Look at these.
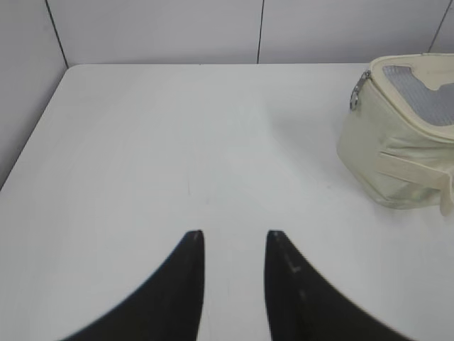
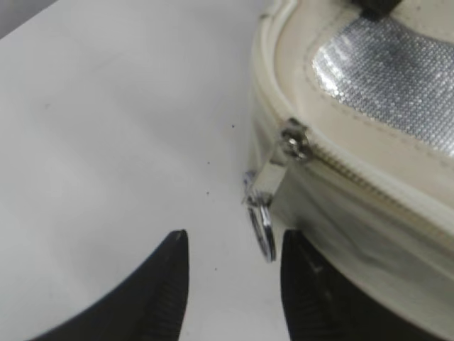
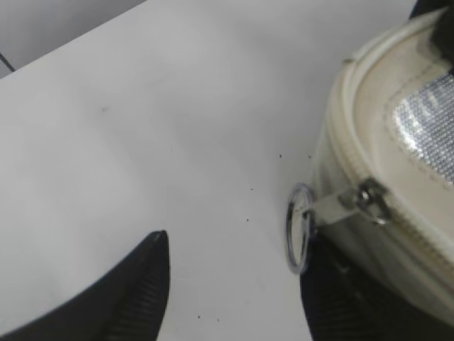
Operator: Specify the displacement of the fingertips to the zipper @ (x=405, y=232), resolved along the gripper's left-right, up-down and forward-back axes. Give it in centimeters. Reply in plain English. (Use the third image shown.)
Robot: 4.1 centimetres to the right, 2.9 centimetres up and 2.6 centimetres back from the fingertips.
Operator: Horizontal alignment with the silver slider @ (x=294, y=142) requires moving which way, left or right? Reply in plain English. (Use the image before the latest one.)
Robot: Right for the silver slider @ (x=294, y=142).
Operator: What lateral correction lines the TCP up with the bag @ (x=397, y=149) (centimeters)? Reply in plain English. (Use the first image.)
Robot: About 19.0 centimetres to the right, I think.
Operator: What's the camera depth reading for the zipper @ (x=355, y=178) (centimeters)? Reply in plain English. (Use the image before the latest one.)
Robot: That's 8.6 centimetres.
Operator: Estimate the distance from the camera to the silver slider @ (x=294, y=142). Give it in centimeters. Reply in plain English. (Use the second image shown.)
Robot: 9.3 centimetres.
